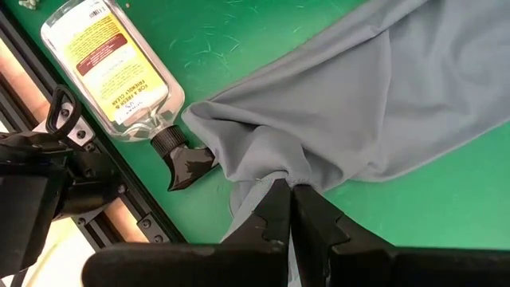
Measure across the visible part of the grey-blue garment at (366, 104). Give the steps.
Actual size ≈ 16.6 cm
Edge pixels: (331, 26), (398, 175)
Size in the image = √((398 − 331)² + (175 − 26)²) = 163 px
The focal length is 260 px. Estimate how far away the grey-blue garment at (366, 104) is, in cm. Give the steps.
Depth = focal length × actual size ÷ size in the image = 260 × 16.6 ÷ 163 = 26.5 cm
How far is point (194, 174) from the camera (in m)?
0.252
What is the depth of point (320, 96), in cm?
25.9
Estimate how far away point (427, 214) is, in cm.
26.8
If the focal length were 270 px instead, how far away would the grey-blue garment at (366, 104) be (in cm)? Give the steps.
Depth = focal length × actual size ÷ size in the image = 270 × 16.6 ÷ 163 = 27.5 cm
